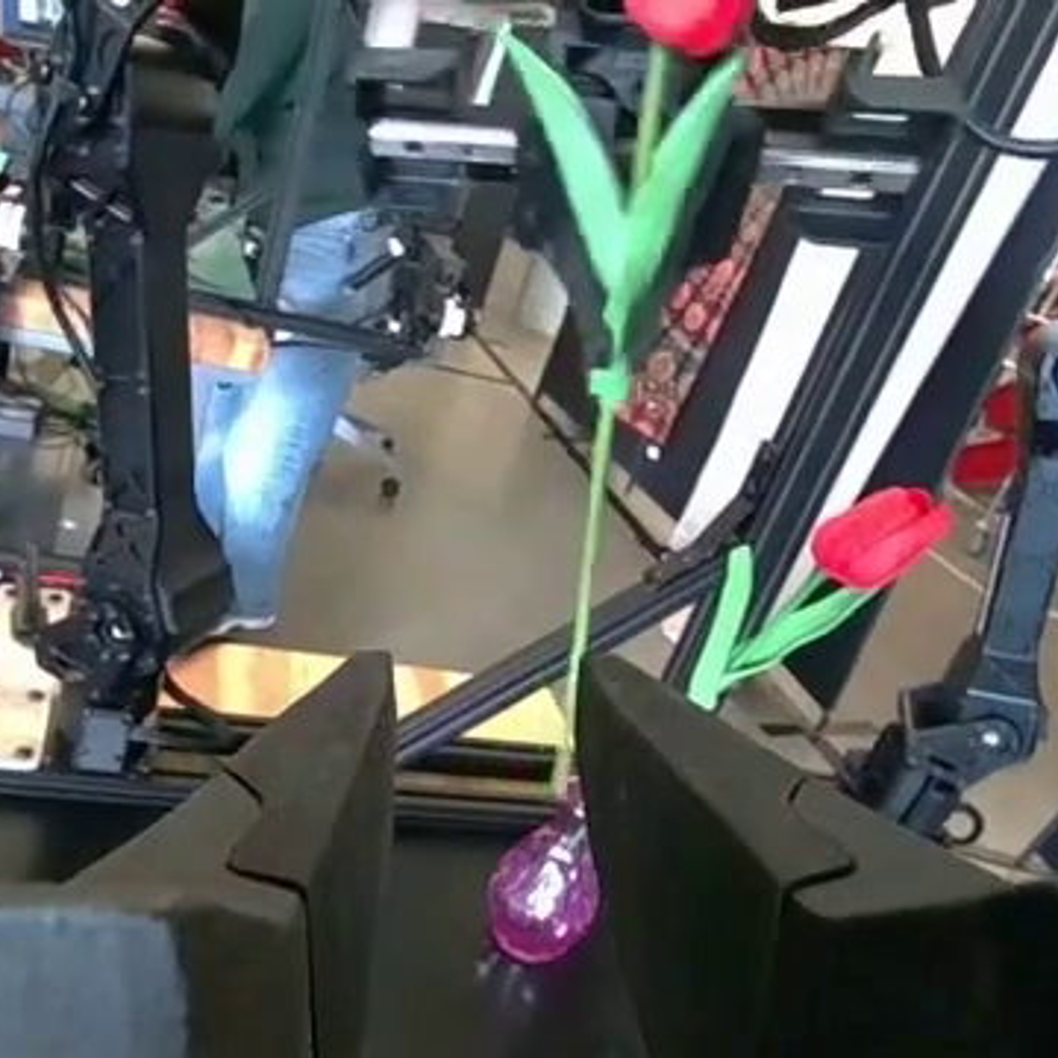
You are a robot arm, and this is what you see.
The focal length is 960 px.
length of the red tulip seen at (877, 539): 49 millimeters
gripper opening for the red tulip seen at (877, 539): 31 millimeters
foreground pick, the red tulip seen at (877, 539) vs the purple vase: The red tulip
